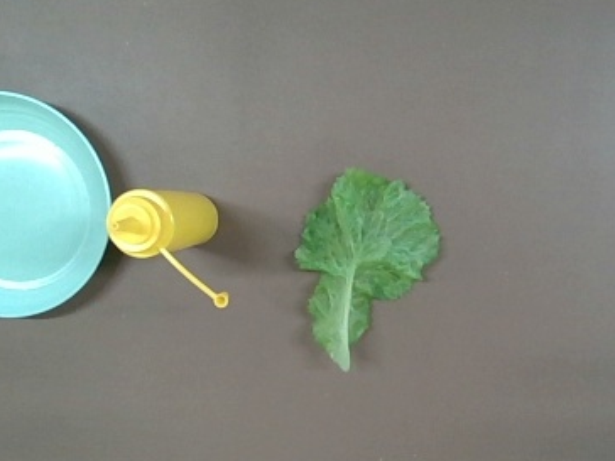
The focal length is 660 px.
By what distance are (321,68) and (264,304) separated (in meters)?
0.217

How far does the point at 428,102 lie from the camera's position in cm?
57.9

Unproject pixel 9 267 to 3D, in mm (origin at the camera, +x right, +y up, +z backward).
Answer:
(-274, -35, -618)

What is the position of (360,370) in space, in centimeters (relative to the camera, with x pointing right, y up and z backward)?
(5.0, -13.1, -59.8)

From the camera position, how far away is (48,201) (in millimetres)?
611

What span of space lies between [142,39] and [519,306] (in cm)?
41.1

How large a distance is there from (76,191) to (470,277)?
364 millimetres

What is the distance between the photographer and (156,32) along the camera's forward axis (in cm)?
59.9

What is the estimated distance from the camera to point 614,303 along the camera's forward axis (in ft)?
1.872

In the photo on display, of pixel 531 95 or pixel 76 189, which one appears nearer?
pixel 531 95

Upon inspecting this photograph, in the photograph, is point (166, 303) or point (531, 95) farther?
point (166, 303)

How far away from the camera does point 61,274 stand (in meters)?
0.609

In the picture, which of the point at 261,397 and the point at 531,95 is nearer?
the point at 531,95

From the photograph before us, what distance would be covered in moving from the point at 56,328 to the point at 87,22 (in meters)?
0.279

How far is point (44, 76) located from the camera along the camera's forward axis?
2.006 ft

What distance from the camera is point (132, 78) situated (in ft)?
1.979

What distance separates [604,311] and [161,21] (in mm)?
472

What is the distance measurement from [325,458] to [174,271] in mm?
226

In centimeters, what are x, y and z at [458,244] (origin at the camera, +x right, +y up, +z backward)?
(13.6, -1.2, -58.3)

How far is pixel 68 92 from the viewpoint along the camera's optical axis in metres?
0.610

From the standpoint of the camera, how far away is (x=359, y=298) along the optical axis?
22.90 inches
